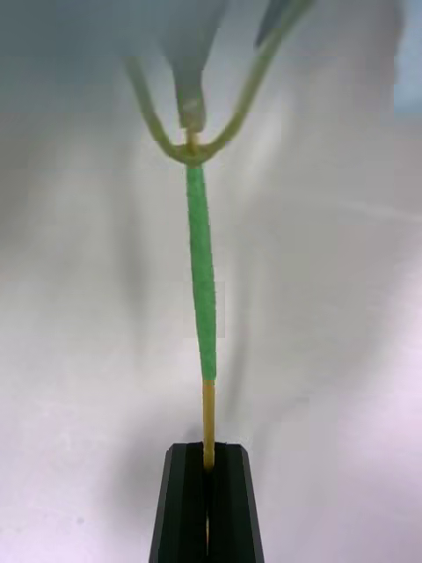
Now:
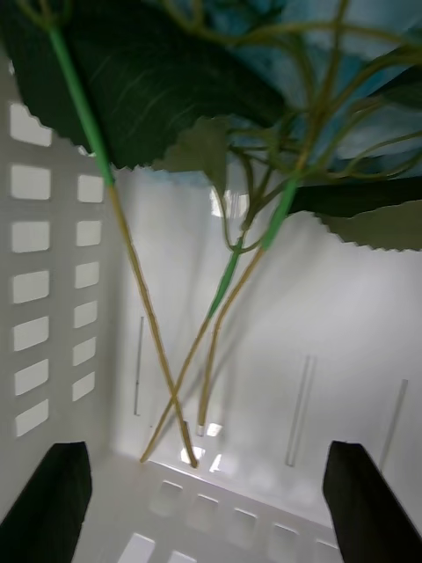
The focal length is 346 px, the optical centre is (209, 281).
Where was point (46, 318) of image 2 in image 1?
out of view
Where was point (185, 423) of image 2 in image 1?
out of view
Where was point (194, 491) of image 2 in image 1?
out of view
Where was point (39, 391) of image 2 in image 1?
out of view
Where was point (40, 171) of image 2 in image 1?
out of view
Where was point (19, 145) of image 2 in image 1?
out of view
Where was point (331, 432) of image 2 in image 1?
out of view
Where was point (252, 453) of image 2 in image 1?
out of view
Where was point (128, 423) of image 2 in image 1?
out of view
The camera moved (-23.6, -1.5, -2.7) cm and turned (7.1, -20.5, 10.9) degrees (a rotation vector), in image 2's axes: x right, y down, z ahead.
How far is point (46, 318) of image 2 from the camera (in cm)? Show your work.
In image 1: out of view, so can't triangulate
Depth ≈ 19.1 cm
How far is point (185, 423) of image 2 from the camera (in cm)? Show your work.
In image 1: out of view, so can't triangulate
Depth ≈ 23.9 cm
